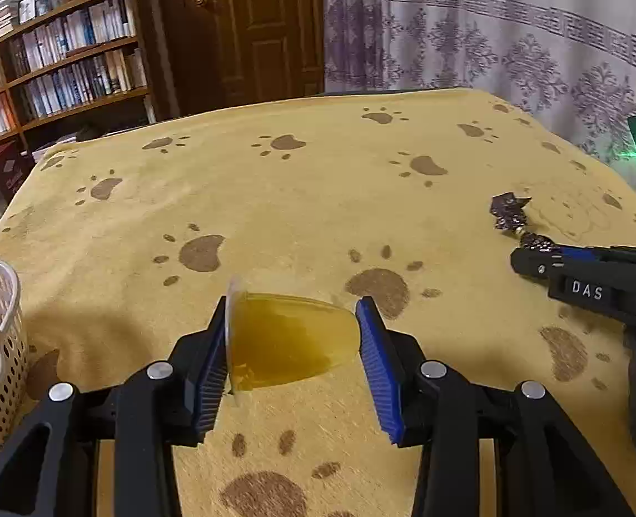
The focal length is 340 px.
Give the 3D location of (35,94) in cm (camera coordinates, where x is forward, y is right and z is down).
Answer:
(114.3, -144.0, -79.6)

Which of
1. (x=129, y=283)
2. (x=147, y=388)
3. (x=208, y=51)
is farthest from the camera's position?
(x=208, y=51)

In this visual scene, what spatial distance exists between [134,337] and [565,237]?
371mm

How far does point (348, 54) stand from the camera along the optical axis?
1.271m

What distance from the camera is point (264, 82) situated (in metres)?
1.595

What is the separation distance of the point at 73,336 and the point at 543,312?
340mm

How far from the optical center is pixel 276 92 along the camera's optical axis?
5.388 ft

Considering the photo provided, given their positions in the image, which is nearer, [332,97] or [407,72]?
[332,97]

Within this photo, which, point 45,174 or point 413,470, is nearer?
point 413,470

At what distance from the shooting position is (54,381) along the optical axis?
6.60 inches

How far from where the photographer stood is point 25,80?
3.429 ft

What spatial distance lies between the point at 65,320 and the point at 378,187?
30.0 centimetres

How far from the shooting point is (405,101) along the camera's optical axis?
501 mm

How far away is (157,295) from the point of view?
0.232m

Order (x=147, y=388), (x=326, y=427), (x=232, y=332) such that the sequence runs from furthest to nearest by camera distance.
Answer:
1. (x=326, y=427)
2. (x=232, y=332)
3. (x=147, y=388)

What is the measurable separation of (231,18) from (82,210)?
1.526 meters

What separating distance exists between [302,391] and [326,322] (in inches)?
3.80

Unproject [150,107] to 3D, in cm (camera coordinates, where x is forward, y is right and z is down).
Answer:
(135.8, -78.5, -70.0)

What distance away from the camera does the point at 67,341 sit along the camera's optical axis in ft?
0.629

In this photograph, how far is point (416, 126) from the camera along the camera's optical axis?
1.403 ft

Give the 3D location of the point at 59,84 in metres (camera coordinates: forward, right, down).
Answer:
(1.166, -1.278, -0.826)

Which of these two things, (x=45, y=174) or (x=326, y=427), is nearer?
(x=326, y=427)

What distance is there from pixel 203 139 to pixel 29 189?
0.252m
